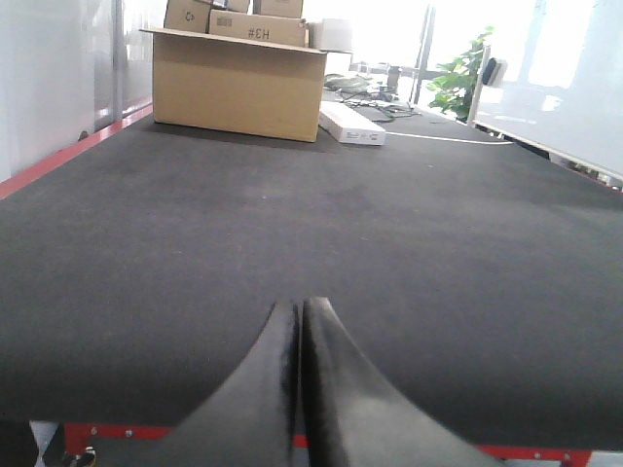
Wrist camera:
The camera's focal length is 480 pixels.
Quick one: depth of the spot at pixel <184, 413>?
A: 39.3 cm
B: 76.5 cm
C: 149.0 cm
A: 39.3 cm
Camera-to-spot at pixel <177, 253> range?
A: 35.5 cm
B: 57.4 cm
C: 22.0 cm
B: 57.4 cm
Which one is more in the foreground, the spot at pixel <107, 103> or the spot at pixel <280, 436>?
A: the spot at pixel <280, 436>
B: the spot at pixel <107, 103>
A: the spot at pixel <280, 436>
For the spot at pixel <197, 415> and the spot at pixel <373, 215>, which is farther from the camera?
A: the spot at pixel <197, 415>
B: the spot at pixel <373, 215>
B: the spot at pixel <373, 215>
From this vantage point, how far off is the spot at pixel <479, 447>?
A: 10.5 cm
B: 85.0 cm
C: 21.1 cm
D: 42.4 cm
D: 42.4 cm
